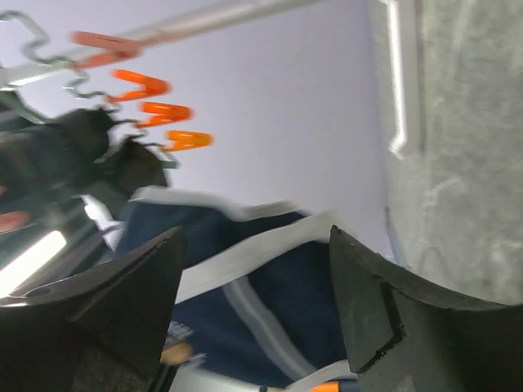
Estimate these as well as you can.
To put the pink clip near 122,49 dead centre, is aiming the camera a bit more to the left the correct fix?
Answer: yes
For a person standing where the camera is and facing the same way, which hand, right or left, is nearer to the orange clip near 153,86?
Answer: left
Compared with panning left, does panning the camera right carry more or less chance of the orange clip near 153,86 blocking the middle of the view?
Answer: less
